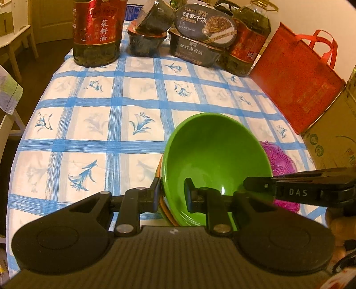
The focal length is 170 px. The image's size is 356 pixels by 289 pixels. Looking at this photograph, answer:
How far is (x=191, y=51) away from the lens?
1.657 feet

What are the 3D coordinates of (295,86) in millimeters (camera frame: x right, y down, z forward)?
(434, -193, 449)

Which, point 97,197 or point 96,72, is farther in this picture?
point 96,72

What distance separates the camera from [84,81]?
37.1 centimetres

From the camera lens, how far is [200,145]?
21.7 cm

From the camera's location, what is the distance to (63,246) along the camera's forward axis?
0.041m

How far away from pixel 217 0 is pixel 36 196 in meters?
1.865

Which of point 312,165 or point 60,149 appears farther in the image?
point 312,165

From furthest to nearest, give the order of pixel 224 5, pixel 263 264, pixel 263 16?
1. pixel 224 5
2. pixel 263 16
3. pixel 263 264

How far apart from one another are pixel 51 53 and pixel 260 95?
1.782m

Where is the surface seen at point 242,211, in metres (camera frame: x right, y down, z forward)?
(0.037, 0.038, 0.077)

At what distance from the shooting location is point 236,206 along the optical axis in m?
0.089

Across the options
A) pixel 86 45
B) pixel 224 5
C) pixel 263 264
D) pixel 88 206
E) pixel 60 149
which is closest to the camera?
pixel 263 264

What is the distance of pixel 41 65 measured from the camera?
3.338 ft

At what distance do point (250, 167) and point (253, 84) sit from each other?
1.683ft

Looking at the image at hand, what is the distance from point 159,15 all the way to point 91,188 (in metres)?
0.463

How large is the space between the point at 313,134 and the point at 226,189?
1.660 feet

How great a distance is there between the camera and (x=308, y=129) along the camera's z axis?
473 mm

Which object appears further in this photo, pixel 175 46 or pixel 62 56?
pixel 62 56

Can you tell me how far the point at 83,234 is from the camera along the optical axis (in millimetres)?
51

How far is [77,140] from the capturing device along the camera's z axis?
0.280m

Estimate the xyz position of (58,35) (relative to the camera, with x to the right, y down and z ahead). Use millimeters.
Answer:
(-1295, -1175, 1231)

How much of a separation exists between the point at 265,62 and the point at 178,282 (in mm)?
708
